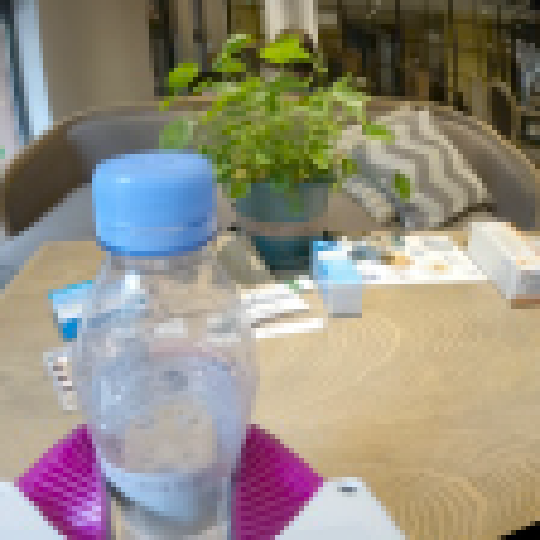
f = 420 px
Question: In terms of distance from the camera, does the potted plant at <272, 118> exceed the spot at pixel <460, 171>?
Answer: No.

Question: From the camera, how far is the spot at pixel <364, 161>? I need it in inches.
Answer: Somewhere near 53.2 inches.

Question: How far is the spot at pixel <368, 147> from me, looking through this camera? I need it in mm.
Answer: It's 1349 millimetres away.

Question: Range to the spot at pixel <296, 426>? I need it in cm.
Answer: That's 33.0 centimetres.

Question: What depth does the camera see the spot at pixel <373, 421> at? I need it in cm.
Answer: I'd estimate 33.4 centimetres.

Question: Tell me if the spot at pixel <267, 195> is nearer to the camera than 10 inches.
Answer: No.

